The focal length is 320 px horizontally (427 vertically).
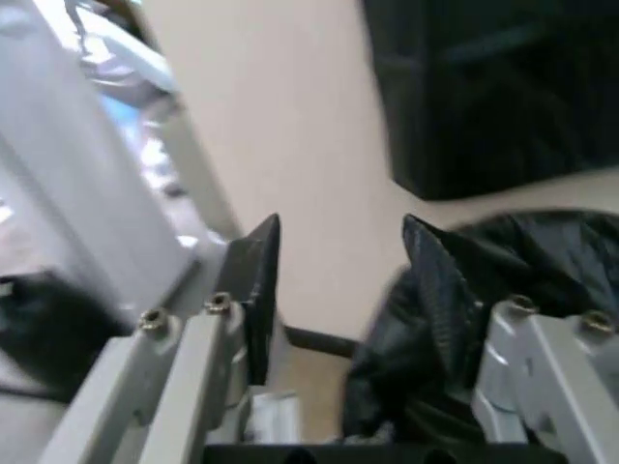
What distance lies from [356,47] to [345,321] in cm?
46.7

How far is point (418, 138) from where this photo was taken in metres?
0.337

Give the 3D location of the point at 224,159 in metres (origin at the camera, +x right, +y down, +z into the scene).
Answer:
(-0.157, -0.110, 0.627)

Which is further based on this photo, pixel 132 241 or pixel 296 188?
pixel 132 241

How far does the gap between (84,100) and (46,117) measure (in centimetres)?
11.6

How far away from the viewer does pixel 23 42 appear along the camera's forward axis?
2.763ft

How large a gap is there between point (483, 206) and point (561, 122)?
142mm

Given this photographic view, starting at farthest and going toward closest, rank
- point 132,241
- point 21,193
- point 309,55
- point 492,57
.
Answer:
1. point 132,241
2. point 21,193
3. point 309,55
4. point 492,57

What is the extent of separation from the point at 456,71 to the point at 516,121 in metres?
0.069

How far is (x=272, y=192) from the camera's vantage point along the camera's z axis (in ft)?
2.006

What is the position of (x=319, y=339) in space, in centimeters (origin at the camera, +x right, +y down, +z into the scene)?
(4.1, 20.7, 80.6)

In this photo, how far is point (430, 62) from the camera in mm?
293

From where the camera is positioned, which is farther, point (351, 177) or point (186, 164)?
point (186, 164)

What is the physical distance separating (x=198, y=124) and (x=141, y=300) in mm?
721

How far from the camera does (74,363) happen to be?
98.7 centimetres

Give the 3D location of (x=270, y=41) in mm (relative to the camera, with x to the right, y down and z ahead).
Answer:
(-47, -204, 445)

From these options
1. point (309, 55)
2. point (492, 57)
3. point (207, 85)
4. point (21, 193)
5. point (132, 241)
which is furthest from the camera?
point (132, 241)

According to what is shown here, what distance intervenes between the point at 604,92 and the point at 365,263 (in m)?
0.381

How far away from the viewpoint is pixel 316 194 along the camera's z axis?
558 mm

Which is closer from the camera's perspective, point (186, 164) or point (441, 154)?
point (441, 154)

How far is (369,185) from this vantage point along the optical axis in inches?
19.38

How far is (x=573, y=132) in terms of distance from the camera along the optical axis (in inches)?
11.14

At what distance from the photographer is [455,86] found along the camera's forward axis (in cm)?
29.4
